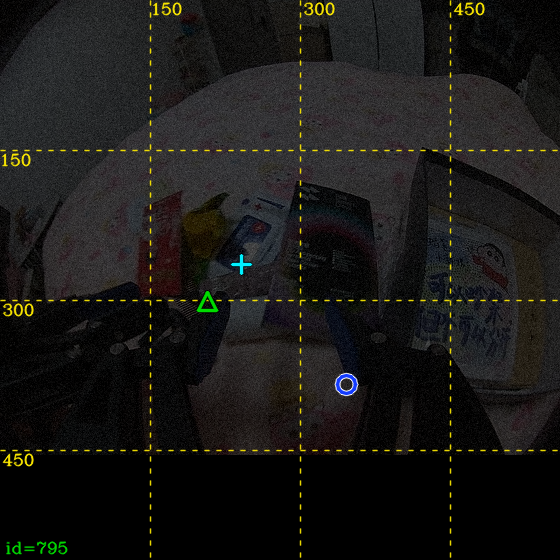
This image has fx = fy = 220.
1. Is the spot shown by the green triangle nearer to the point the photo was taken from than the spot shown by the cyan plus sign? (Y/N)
Y
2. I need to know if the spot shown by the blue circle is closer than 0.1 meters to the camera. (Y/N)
N
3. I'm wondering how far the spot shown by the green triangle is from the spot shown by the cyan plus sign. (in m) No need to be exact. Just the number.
0.06
